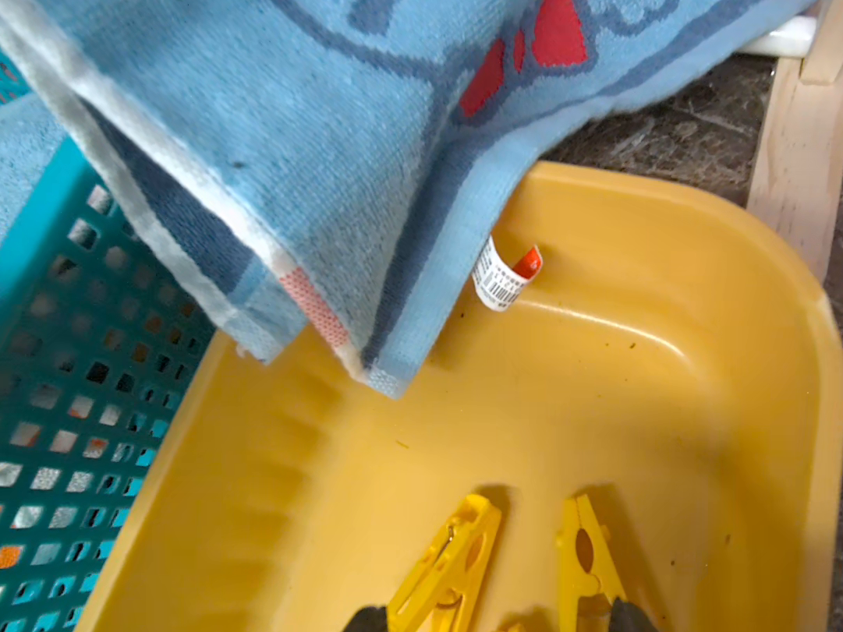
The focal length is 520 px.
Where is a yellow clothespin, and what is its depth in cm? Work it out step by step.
Location: (441, 587)
Opposite edges: (404, 581), (475, 602)
Apparent span = sqrt((475 - 404)^2 + (602 - 581)^2) = 74 px
True span: about 2.3 cm
Distance = focal length * true span / apparent span = 520 * 2.3 / 74 = 16.2 cm
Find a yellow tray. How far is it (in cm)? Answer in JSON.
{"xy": [654, 383], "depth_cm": 18.1}
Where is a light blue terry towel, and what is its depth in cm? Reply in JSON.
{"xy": [311, 41], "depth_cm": 12.4}
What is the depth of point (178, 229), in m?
0.146
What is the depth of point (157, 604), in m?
0.144
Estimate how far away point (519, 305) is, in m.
0.200
